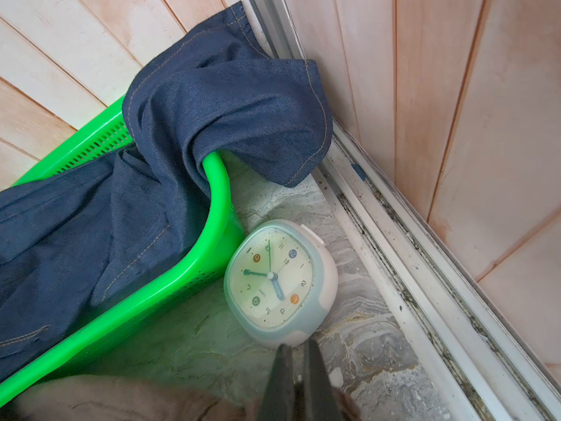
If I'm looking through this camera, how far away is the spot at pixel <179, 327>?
Its depth is about 28.8cm.
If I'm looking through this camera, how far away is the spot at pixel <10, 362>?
Its depth is about 26.3cm.
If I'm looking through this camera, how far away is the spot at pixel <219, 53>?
Its depth is about 25.6cm.
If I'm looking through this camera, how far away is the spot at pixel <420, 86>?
Its depth is about 16.0cm.
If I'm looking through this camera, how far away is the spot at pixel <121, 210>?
Its depth is about 29.7cm.
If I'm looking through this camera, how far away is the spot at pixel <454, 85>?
Its depth is about 13.3cm.
